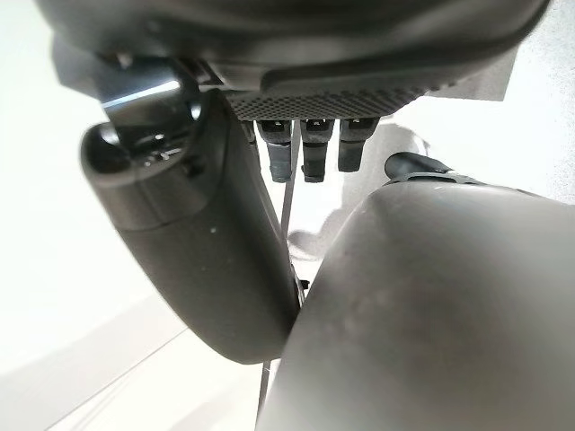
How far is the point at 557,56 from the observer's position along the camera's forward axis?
50.7 cm

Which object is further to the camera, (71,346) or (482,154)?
(482,154)

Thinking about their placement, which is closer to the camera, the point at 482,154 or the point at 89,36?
the point at 89,36

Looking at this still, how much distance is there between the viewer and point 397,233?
9.8cm

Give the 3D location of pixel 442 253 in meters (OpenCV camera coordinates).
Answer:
(0.050, 0.009, 0.087)

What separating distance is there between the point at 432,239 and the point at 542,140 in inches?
26.14

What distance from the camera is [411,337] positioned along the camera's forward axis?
66mm

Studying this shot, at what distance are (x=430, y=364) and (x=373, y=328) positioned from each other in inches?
0.55

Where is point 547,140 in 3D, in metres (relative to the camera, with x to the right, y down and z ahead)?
(0.520, -0.167, 0.539)

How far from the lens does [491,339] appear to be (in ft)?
0.212

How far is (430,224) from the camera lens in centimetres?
10.1

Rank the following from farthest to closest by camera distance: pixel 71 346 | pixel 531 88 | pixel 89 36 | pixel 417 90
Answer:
pixel 531 88 → pixel 71 346 → pixel 417 90 → pixel 89 36

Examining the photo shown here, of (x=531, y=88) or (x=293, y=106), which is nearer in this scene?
(x=293, y=106)

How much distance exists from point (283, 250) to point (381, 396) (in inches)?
1.61

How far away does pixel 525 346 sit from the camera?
0.063 metres

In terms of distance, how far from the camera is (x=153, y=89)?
50mm

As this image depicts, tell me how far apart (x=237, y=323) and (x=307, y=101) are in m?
0.065

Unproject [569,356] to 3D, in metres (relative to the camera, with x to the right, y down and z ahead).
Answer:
(0.065, 0.031, 0.061)

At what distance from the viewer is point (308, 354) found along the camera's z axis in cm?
7.0

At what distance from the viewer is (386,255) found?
0.294 ft

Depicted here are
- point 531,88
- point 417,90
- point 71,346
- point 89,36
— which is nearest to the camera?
point 89,36

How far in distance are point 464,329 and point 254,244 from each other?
55 mm
